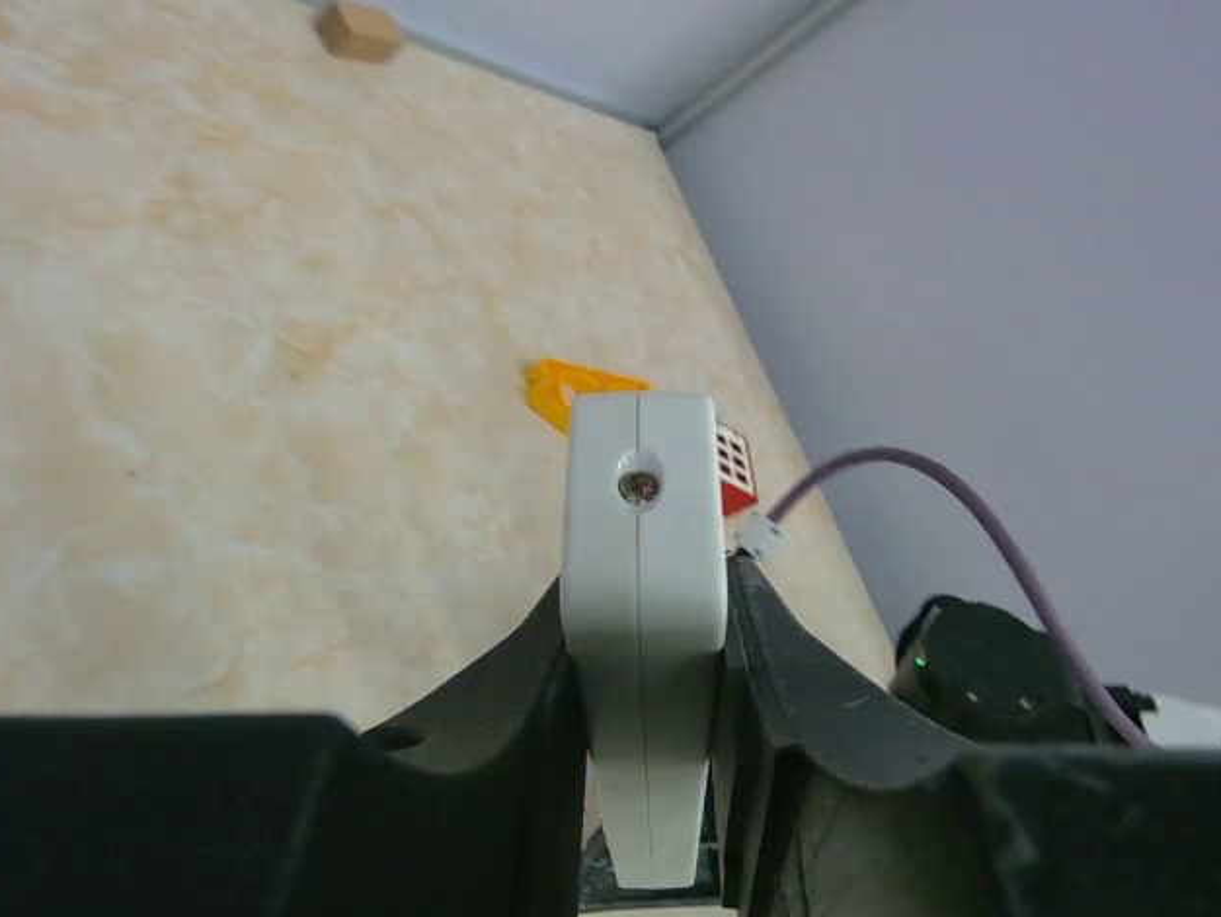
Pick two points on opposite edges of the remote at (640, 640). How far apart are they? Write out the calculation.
True size ≈ 1.9 cm
Endpoints: (566, 640), (724, 640)
Size in the image = 724 - 566 = 158 px
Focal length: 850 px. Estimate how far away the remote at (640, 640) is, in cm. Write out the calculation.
Depth = focal length × true size / size in the image = 850 × 1.9 / 158 = 10.2 cm
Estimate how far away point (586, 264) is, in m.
0.695
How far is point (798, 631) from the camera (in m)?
0.116
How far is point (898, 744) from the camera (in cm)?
7.8
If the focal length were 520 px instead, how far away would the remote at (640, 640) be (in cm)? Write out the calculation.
Depth = focal length × true size / size in the image = 520 × 1.9 / 158 = 6.3 cm
